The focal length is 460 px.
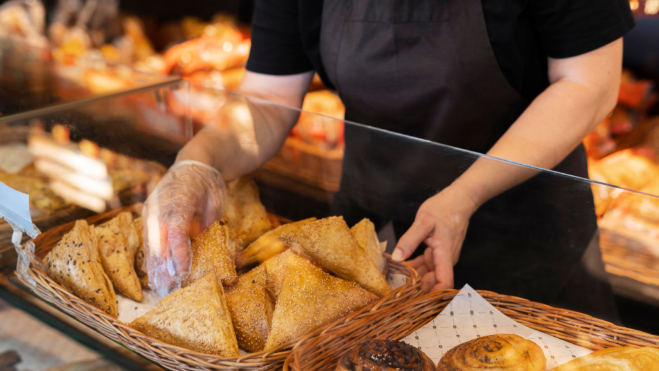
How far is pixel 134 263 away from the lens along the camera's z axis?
935mm

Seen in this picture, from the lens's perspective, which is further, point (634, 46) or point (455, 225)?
point (634, 46)

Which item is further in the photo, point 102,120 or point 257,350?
point 102,120

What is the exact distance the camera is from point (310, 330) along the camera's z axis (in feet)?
2.30

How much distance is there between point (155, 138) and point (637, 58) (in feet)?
7.03

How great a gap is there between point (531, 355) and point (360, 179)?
1.38 ft

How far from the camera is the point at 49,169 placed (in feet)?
3.31

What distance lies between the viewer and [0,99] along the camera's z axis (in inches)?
66.6

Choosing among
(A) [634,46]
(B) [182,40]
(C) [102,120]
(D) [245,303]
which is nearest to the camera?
(D) [245,303]

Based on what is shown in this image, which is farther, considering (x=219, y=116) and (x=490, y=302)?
(x=219, y=116)

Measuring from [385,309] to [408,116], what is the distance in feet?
2.35

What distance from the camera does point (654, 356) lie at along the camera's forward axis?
0.63 meters

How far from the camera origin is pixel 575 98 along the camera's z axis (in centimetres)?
109

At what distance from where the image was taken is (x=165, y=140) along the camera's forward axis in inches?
42.9

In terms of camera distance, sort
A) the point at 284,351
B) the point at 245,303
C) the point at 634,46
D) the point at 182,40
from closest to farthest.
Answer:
1. the point at 284,351
2. the point at 245,303
3. the point at 634,46
4. the point at 182,40

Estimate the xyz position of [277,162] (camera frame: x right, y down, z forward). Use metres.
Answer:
(-0.12, -0.05, 1.07)

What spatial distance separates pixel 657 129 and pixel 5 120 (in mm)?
2443

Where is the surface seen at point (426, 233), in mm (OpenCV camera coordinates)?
(177, 88, 837)

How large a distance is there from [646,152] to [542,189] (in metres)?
1.61

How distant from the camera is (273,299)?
2.66 ft

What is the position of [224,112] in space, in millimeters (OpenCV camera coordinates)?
(-274, -190, 1191)

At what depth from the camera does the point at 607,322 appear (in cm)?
72

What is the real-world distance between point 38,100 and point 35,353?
124 centimetres
